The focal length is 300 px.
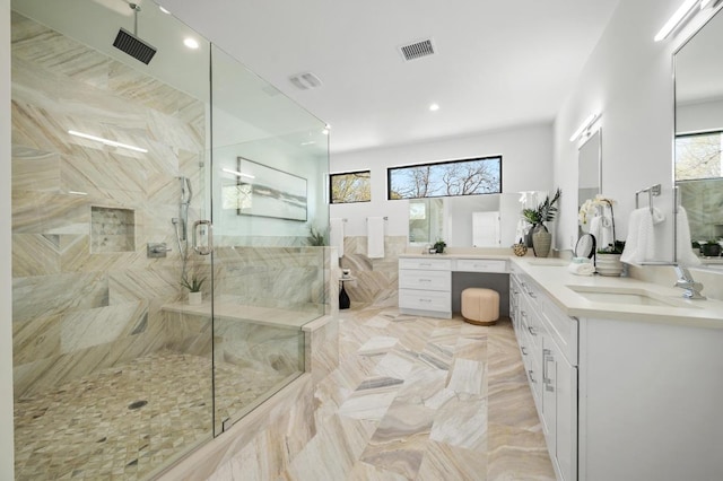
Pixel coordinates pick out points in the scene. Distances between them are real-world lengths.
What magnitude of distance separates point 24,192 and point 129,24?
119cm

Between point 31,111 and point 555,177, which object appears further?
point 555,177

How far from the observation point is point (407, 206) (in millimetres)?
4641

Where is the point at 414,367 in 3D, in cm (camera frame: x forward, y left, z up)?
(242, -43, -104)

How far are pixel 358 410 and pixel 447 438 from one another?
540 millimetres

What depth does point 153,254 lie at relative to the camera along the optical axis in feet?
8.16

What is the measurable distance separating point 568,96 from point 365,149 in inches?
110

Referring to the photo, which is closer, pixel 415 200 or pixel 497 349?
pixel 497 349

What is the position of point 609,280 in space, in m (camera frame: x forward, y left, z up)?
(1.78, -1.49, -0.24)

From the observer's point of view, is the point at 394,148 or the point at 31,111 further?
the point at 394,148

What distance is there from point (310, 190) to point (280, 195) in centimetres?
34

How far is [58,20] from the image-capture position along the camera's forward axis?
1736 millimetres

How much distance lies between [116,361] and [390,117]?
354 centimetres

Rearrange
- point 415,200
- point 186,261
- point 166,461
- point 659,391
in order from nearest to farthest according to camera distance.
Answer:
1. point 659,391
2. point 166,461
3. point 186,261
4. point 415,200

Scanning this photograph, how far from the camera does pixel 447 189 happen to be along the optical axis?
4.50 meters

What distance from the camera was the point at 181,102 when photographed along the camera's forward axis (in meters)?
2.48

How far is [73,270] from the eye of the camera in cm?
201

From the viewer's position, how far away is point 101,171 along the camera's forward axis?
2.13 m

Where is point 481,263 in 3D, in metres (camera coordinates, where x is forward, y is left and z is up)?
(3.71, -1.51, -0.29)

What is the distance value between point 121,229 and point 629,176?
141 inches

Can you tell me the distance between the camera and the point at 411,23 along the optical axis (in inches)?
79.7

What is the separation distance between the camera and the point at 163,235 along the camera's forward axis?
2.55m

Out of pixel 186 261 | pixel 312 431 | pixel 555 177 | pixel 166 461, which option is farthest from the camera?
pixel 555 177
